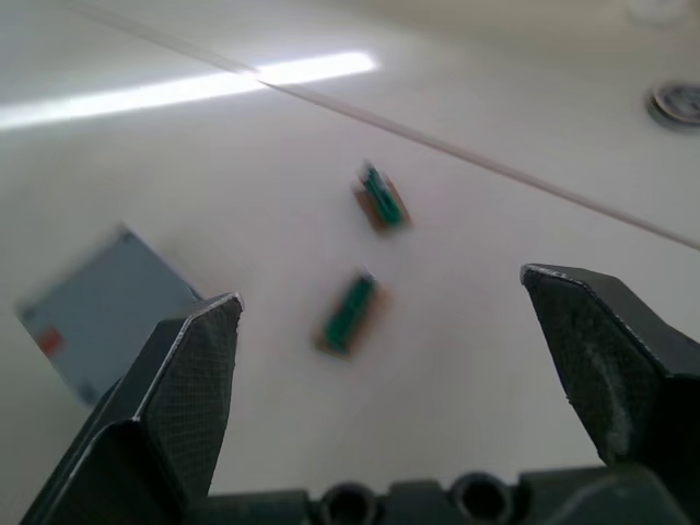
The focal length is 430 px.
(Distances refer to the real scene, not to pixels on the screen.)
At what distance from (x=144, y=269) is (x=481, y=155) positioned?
0.23 meters

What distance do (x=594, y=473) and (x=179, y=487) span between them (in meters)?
0.06

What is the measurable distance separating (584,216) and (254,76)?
0.29 meters

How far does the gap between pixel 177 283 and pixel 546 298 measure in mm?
167

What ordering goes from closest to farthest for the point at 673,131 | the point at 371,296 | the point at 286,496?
the point at 286,496
the point at 371,296
the point at 673,131

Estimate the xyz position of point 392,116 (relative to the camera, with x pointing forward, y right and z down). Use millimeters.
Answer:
(328, 32, -110)

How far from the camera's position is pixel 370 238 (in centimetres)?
26.7

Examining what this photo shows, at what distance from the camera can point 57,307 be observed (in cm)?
20.5

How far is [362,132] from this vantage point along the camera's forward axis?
1.052 feet

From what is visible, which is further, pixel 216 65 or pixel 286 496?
pixel 216 65

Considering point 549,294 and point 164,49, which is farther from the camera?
point 164,49

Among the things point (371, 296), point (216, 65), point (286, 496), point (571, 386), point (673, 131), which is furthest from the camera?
point (216, 65)

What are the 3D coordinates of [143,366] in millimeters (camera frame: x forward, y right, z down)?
(67, -33, 17)

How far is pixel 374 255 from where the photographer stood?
26.0 centimetres

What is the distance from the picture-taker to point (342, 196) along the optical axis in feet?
0.94

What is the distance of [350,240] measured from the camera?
10.55 inches

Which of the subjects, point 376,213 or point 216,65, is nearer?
point 376,213

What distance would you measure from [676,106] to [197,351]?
376 millimetres

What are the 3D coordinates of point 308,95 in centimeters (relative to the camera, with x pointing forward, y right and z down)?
(35.0, -3.4, -13.5)

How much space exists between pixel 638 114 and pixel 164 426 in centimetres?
37.3

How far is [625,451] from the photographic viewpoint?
0.07 metres

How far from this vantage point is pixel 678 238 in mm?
254

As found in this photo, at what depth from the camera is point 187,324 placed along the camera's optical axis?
0.08 m
